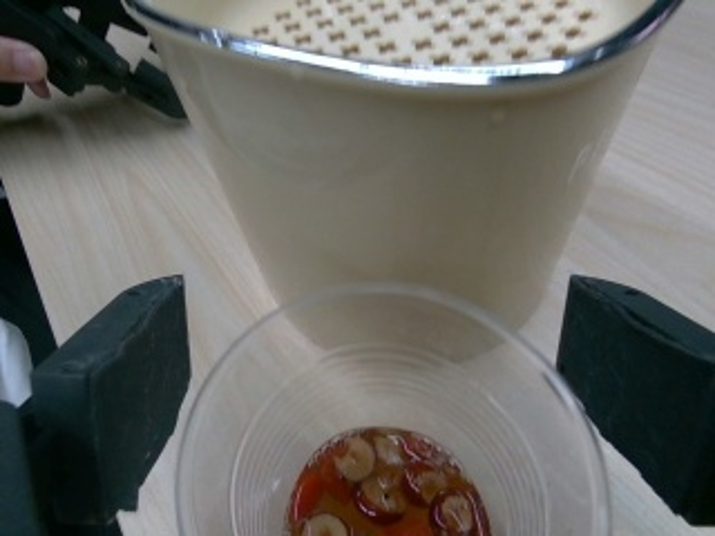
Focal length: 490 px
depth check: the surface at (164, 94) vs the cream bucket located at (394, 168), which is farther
The surface at (164, 94) lies farther out.

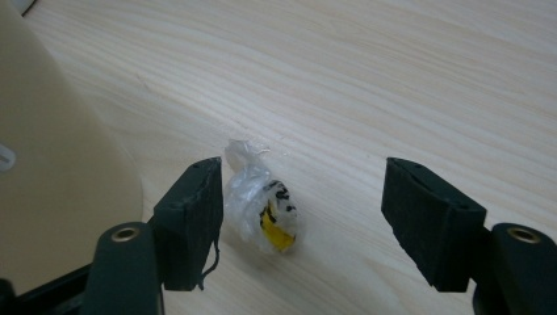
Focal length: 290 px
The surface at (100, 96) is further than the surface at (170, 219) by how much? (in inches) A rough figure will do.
My estimate is 6in.

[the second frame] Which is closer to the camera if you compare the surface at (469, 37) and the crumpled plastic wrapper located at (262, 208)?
Pretty sure it's the crumpled plastic wrapper located at (262, 208).

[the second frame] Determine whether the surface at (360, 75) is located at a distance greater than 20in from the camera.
No

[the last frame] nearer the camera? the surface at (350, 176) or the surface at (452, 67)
The surface at (350, 176) sits closer.

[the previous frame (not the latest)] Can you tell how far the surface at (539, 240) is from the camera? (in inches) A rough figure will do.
Estimated at 6in.

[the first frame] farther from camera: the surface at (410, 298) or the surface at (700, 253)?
The surface at (700, 253).

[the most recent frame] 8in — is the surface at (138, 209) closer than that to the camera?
Yes

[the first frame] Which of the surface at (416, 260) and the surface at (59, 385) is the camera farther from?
I'd go with the surface at (416, 260).

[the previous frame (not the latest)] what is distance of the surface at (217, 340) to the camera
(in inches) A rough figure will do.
8in.

